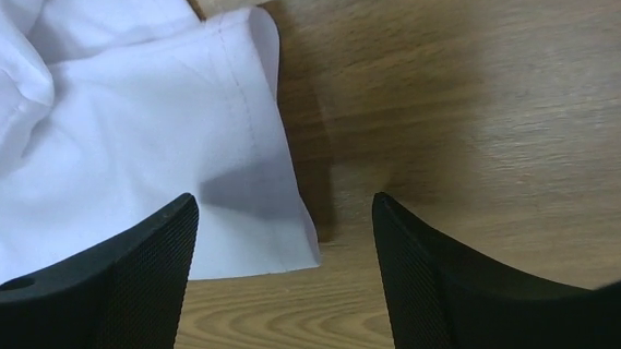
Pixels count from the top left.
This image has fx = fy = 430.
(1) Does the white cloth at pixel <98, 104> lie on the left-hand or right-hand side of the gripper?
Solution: Left
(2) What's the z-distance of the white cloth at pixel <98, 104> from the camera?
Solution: 15.8 centimetres
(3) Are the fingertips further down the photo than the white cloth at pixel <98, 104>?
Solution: Yes
